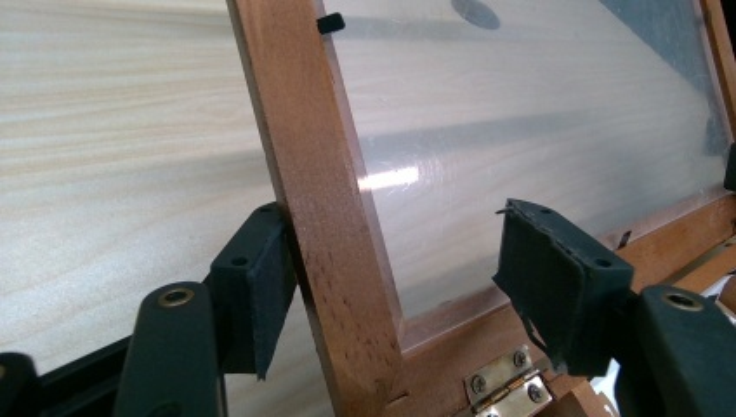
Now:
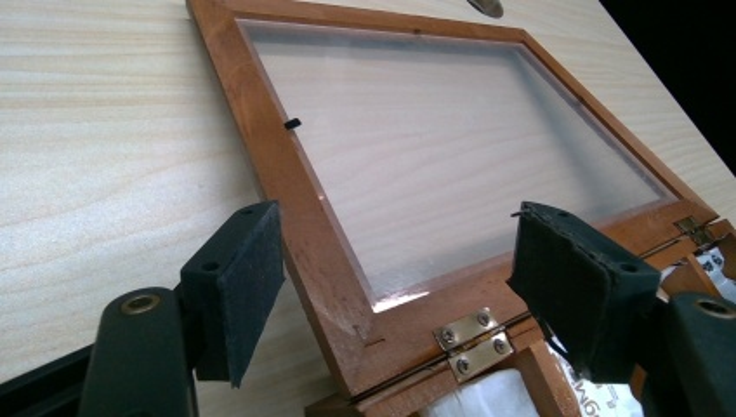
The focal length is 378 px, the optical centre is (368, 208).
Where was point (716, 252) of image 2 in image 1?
out of view
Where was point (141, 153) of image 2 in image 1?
[128, 209]
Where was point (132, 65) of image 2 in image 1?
[118, 120]
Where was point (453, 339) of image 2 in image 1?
[483, 388]
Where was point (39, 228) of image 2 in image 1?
[17, 302]
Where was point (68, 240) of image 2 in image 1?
[49, 312]
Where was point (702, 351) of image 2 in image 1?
on the gripper
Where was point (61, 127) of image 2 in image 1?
[44, 191]
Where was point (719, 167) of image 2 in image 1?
out of view
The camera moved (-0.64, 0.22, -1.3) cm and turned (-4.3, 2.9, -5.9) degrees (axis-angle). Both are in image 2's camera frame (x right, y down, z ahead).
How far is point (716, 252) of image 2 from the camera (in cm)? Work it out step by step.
In image 1: out of view, so can't triangulate
Estimated depth ≈ 21.6 cm
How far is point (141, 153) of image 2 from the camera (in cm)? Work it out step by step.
In image 1: (128, 209)
Lens distortion: small
Corrected for the turn = (128, 209) rotated by (4.3, -2.9, 5.9) degrees = (102, 153)
Parallax in x = 102 − 141 = -39 px
Pixels from centre = 102 − 368 = -266 px
Depth = (focal length × move right − pixels from centre × move ahead) ÷ parallax = (378 × (-0.64) − (-266) × (-1.3)) ÷ (-39) = (-241.92 − 345.8) ÷ (-39) = -587.72 ÷ (-39) = 15.1 cm
